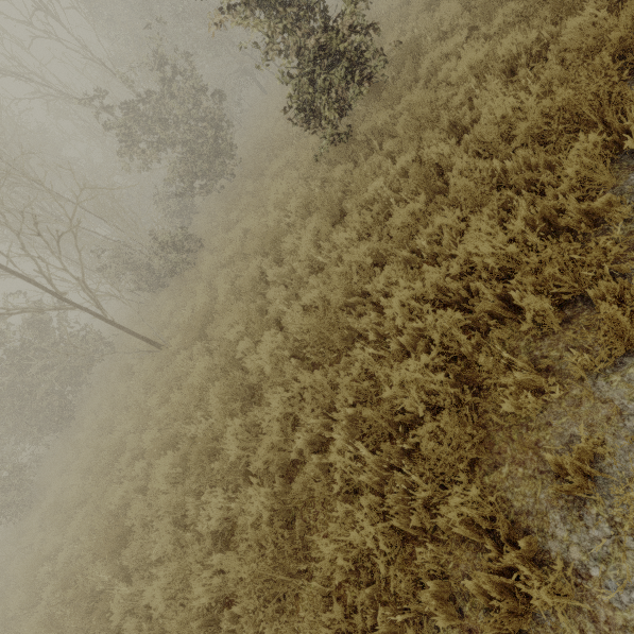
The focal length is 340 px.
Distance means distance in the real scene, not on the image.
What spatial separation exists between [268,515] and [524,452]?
2.86 meters

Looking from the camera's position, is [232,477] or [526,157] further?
[232,477]

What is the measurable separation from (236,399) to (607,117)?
5999 millimetres

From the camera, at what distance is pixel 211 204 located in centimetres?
1722

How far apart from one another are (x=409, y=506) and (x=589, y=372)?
1.88 m

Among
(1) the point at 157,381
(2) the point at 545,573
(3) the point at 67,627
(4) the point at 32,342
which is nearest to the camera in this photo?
(2) the point at 545,573

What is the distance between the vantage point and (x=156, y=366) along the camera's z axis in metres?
10.5

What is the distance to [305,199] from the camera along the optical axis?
8.08 meters

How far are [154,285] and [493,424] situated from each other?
16.0 m

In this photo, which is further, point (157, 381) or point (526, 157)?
point (157, 381)

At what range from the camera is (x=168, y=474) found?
6.25 m

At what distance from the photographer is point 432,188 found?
501 centimetres

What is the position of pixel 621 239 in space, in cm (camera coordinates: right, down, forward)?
(259, -66, 283)

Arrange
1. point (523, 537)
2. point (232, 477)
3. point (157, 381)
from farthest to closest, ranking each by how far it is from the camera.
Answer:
point (157, 381) > point (232, 477) > point (523, 537)

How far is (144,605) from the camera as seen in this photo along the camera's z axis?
533 centimetres

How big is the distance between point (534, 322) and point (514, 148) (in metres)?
2.41

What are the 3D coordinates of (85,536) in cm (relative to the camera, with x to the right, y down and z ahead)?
(-539, 513, 804)

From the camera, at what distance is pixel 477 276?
3.67 metres

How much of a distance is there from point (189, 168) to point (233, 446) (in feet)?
45.1

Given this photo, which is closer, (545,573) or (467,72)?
(545,573)

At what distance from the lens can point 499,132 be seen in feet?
14.1

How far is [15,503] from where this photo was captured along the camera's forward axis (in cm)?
1261

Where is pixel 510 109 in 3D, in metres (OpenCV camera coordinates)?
(2.32, -2.48, 4.03)
